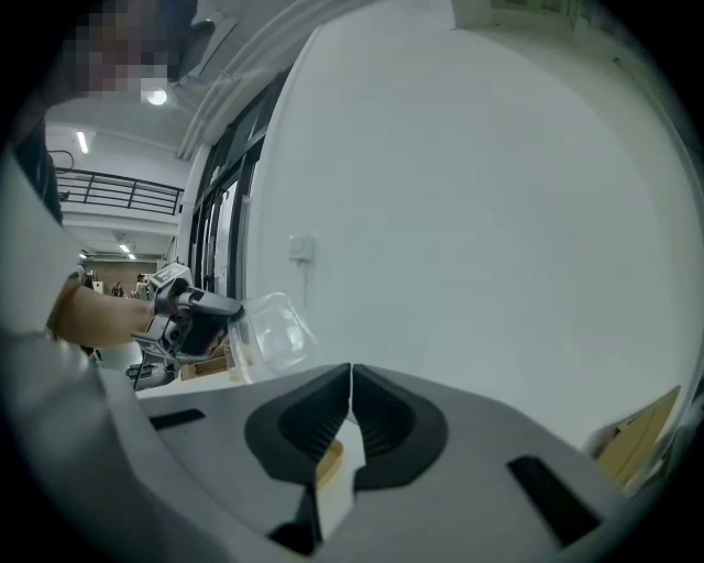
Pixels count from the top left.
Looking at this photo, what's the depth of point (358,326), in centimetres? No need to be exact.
47cm
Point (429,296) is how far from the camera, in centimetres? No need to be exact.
38cm
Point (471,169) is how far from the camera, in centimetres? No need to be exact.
32cm
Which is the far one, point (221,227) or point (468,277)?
point (221,227)
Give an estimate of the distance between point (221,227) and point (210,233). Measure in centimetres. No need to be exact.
25cm
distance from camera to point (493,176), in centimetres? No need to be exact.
29cm
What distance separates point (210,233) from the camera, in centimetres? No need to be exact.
171cm
